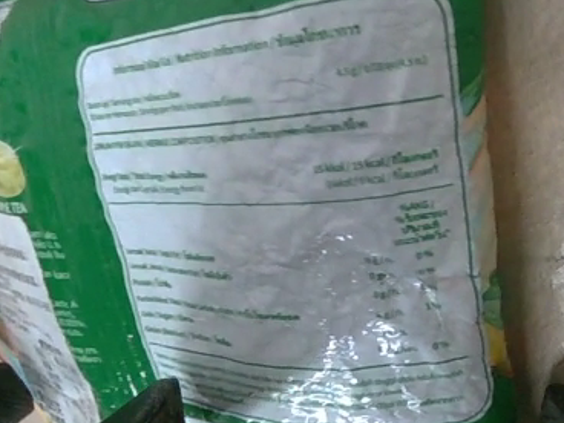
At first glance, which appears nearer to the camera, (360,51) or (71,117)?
(360,51)

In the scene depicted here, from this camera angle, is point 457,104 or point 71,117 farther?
point 71,117

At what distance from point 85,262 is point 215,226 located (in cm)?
3.3

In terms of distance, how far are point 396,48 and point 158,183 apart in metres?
0.04

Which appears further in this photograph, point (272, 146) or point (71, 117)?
point (71, 117)

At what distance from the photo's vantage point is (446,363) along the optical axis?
76 millimetres

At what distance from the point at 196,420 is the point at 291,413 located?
0.069 feet

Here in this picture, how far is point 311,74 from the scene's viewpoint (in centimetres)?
7.0

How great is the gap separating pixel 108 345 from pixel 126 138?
41 millimetres

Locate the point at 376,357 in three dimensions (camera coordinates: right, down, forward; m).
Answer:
(0.012, 0.019, 0.079)

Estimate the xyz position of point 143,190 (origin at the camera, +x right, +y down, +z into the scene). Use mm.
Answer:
(-20, -3, 91)

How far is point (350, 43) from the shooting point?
0.07 metres

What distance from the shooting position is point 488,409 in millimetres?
78

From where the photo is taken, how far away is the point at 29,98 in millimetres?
103

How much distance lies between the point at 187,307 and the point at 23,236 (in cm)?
4.1

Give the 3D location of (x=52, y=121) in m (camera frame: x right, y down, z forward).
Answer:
(-0.036, -0.014, 0.100)

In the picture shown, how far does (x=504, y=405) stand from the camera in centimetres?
7.9

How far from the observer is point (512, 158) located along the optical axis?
76 millimetres

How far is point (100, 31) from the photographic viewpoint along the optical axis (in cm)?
9.0

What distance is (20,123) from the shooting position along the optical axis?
0.11 meters
